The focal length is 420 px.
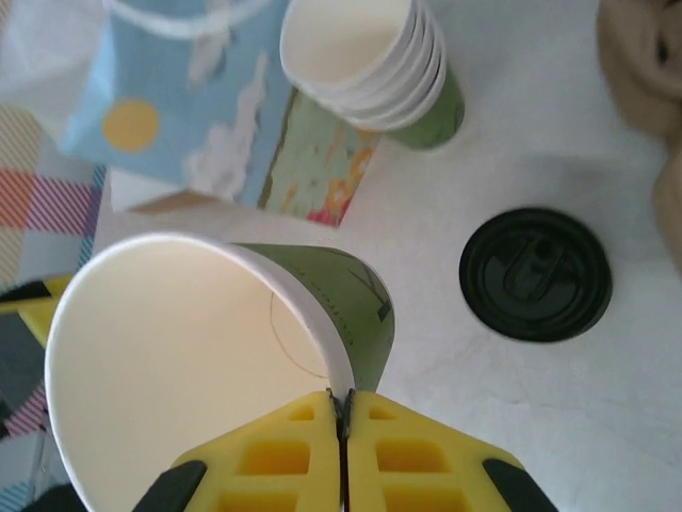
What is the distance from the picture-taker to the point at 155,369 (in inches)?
5.36

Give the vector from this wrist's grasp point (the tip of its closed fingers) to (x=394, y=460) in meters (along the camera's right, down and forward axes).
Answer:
(0.009, -0.001, -0.022)

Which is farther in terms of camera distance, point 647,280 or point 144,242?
point 647,280

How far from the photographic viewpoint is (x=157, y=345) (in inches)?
5.37

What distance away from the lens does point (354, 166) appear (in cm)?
41.0

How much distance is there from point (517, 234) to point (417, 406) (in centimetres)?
18.0

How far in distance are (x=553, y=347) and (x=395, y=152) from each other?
0.223 m

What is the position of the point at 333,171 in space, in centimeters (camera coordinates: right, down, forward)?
(-0.3, -8.0, 38.8)

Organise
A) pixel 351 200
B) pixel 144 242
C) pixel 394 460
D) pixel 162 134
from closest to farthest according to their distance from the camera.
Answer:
pixel 394 460
pixel 144 242
pixel 162 134
pixel 351 200

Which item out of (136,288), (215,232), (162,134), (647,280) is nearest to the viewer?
(136,288)

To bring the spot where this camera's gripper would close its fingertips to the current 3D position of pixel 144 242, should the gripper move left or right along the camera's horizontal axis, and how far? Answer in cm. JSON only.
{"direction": "left", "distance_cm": 4.8}

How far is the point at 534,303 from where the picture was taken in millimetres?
293

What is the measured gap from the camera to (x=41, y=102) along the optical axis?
265 mm

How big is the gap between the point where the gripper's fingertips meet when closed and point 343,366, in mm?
12

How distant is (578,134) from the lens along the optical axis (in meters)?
0.328

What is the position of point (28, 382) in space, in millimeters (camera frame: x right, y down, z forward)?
(-173, 70, 233)

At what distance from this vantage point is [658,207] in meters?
0.247

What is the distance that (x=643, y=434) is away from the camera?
0.961ft

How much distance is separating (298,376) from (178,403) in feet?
0.159

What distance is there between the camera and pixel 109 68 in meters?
0.207

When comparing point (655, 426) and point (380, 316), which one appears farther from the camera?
point (655, 426)

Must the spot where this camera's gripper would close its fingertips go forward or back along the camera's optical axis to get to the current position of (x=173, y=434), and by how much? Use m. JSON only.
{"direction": "forward", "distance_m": 0.043}

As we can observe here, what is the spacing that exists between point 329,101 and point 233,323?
0.167 meters

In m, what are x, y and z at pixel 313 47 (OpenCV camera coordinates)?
(-0.014, -0.134, 0.266)

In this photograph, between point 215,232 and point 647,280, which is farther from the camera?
point 215,232

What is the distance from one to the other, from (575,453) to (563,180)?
0.689 feet

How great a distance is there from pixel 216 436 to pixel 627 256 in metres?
0.309
